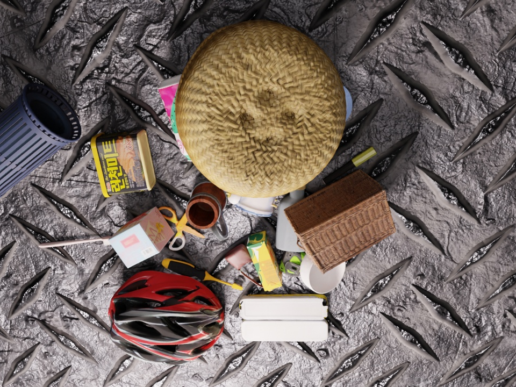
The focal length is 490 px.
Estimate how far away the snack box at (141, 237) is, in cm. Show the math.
Edges: (117, 254), (167, 221)
Physical size parallel to the image plane ≈ 13.1 cm
Apparent size = √((167 − 117)² + (254 − 221)²) = 60 px
Distance from the camera = focal length × physical size / apparent size = 490 × 13.1 / 60 = 107.0 cm
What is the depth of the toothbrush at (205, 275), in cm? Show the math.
Edges: (162, 261), (242, 287)
Physical size parallel to the image plane ≈ 19.6 cm
Apparent size = √((242 − 162)² + (287 − 261)²) = 84 px
Distance from the camera = focal length × physical size / apparent size = 490 × 19.6 / 84 = 114.3 cm
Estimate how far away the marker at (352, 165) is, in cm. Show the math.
Edges: (324, 182), (374, 149)
Physical size parallel to the image plane ≈ 12.6 cm
Apparent size = √((374 − 324)² + (182 − 149)²) = 60 px
Distance from the camera = focal length × physical size / apparent size = 490 × 12.6 / 60 = 102.9 cm
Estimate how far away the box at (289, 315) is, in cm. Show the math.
Edges: (239, 315), (327, 315)
Physical size parallel to the image plane ≈ 20.9 cm
Apparent size = 327 − 239 = 88 px
Distance from the camera = focal length × physical size / apparent size = 490 × 20.9 / 88 = 116.4 cm
